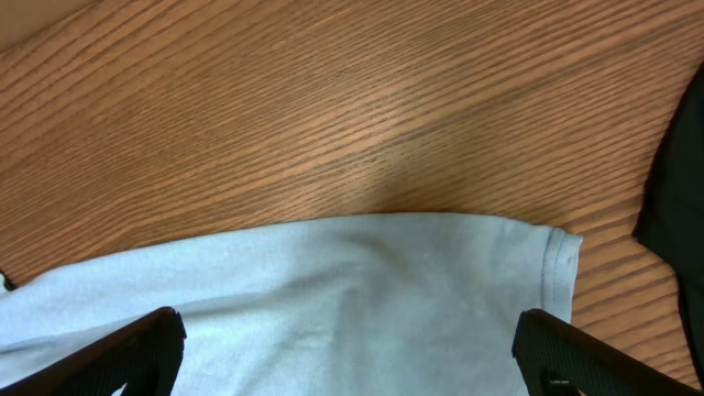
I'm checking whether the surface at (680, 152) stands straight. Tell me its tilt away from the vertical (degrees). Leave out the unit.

79

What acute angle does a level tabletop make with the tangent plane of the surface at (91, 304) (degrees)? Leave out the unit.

3

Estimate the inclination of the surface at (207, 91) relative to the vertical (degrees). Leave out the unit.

90

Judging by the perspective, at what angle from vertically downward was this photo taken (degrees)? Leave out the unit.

8

